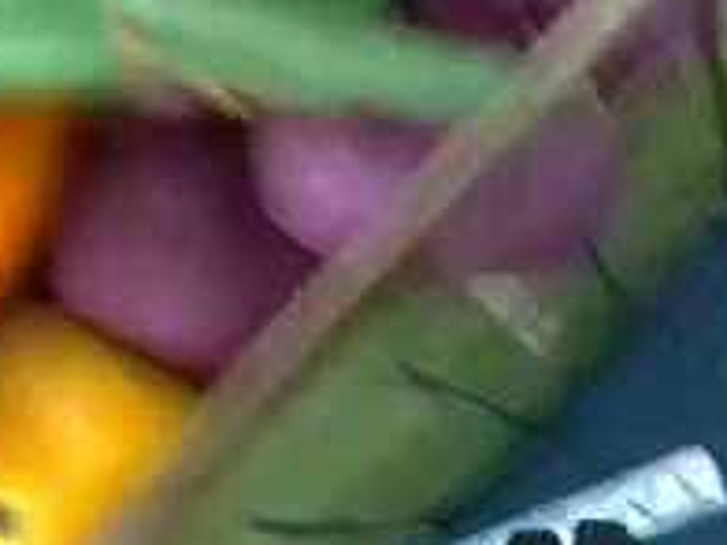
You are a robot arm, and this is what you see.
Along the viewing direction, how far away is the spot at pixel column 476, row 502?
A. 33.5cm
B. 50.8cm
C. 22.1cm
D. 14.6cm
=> C. 22.1cm
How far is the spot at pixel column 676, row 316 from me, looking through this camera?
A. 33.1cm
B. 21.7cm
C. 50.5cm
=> B. 21.7cm
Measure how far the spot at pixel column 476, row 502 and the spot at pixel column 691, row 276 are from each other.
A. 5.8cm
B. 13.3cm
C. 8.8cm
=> A. 5.8cm
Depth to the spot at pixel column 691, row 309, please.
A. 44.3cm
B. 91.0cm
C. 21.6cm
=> C. 21.6cm
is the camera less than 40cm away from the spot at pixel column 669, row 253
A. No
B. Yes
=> B. Yes
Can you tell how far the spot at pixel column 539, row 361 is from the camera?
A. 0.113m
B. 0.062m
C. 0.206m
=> C. 0.206m
